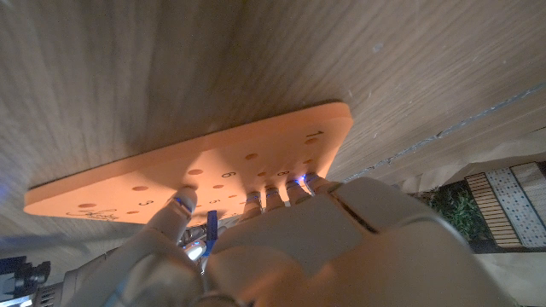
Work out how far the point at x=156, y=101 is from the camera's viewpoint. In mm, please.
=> About 76 mm.
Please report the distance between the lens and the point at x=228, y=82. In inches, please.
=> About 3.0 in.
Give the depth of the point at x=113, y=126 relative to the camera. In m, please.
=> About 0.082 m.
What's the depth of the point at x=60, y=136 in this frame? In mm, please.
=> About 81 mm.
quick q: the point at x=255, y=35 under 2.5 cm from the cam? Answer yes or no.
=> No.
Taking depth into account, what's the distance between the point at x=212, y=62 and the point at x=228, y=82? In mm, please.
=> About 10 mm.
